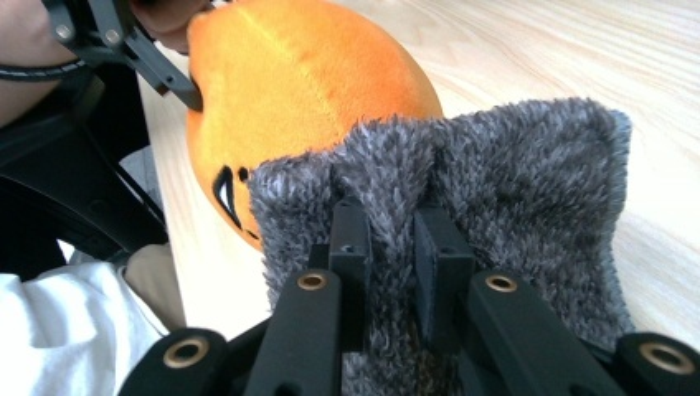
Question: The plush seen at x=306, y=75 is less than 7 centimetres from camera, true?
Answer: No.

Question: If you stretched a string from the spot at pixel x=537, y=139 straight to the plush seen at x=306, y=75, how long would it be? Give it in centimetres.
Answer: About 8.4 centimetres.

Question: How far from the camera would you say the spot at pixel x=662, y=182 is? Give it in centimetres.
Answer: About 15.7 centimetres.

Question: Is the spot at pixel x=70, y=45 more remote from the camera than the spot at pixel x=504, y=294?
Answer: Yes.

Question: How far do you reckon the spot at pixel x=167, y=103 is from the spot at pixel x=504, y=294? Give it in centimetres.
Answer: About 39.9 centimetres.

